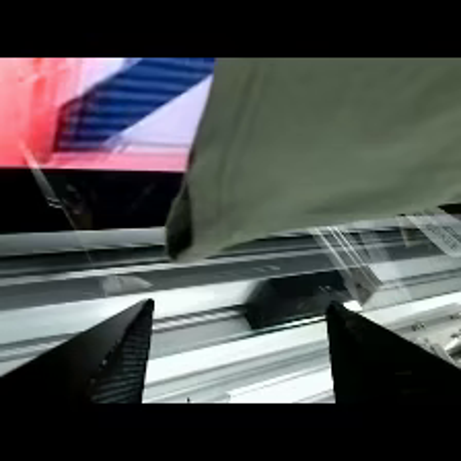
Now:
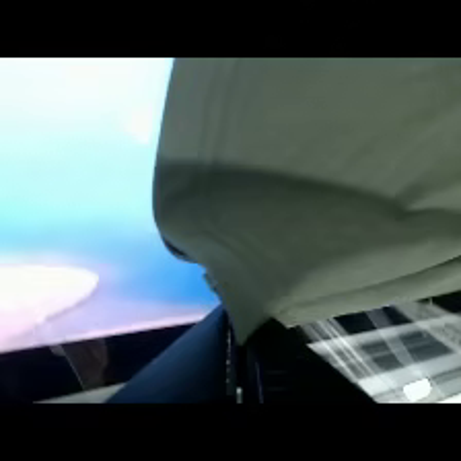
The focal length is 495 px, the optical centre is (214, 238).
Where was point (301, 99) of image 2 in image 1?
out of view
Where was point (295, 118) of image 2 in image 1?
out of view
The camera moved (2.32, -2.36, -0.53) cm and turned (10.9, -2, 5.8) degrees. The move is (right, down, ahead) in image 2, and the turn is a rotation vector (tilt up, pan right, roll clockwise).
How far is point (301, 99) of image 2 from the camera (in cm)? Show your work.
Same point in image 1: out of view, so can't triangulate
Depth ≈ 18.3 cm
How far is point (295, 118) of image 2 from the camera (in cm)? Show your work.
Same point in image 1: out of view, so can't triangulate
Depth ≈ 18.7 cm
